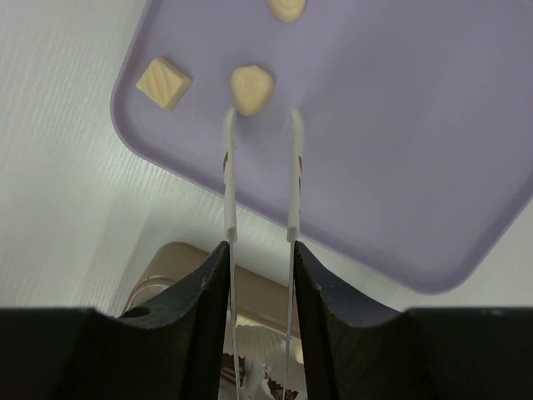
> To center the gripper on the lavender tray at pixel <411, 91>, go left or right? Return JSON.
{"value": "right"}
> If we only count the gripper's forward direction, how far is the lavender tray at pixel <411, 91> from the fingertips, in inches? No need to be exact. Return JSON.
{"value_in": 5}
